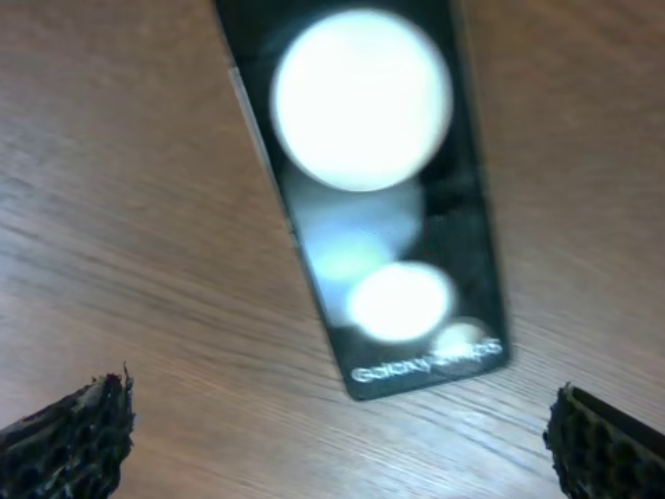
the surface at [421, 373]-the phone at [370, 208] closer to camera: the phone at [370, 208]
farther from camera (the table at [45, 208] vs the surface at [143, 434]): the surface at [143, 434]
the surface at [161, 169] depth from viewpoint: 0.165 meters
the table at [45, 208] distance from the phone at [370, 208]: 0.123 meters
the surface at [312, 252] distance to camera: 0.167 meters
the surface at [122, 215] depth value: 0.172 meters
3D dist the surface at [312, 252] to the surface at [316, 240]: 0.005 meters
